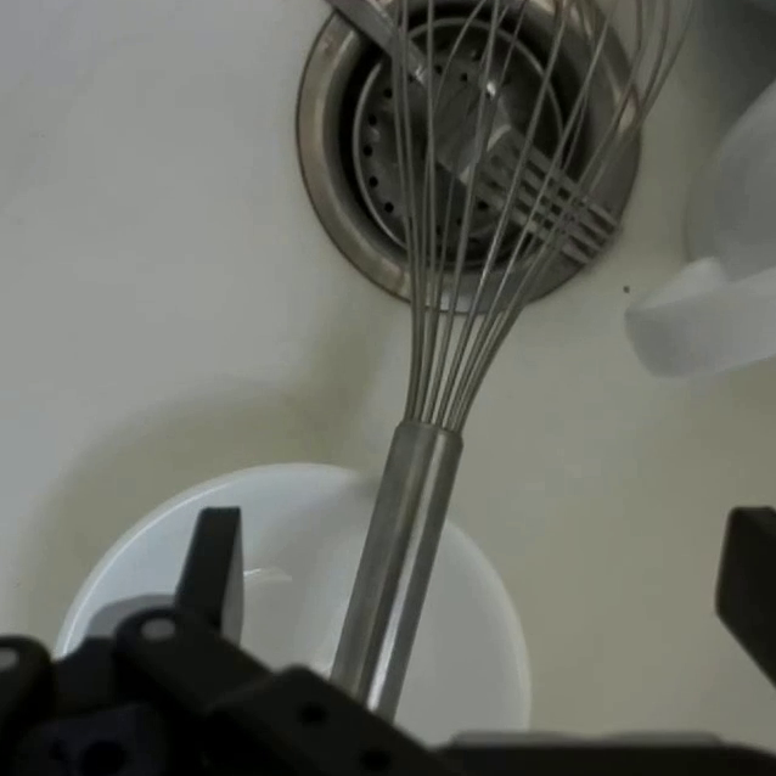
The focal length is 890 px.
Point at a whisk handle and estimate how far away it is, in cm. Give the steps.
Position in the image: (427, 449)
Edges: (361, 558), (428, 576)
Span in the image = √((428 − 361)² + (576 − 558)²) = 69 px
Real span ≈ 1.8 cm
Depth = focal length × real span / span in the image = 890 × 1.8 / 69 = 23.2 cm
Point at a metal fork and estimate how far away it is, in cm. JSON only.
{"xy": [487, 169], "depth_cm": 27.6}
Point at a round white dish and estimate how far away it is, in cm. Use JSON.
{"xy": [303, 500], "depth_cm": 24.8}
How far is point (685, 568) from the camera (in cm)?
29.1
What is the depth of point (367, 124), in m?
0.27
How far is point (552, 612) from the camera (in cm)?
28.7
